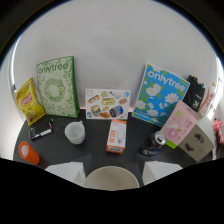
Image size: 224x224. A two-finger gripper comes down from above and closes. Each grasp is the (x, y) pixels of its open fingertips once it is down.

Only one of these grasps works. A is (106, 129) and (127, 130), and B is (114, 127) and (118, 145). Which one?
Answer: A

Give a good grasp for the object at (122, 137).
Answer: [[106, 134], [127, 137]]

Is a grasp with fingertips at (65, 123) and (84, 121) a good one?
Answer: No

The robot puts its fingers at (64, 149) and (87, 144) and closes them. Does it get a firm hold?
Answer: No

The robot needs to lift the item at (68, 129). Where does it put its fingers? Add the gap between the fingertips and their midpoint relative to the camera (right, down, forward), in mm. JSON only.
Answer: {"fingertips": [[65, 137], [86, 129]], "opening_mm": 90, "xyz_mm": [-137, 81, 305]}

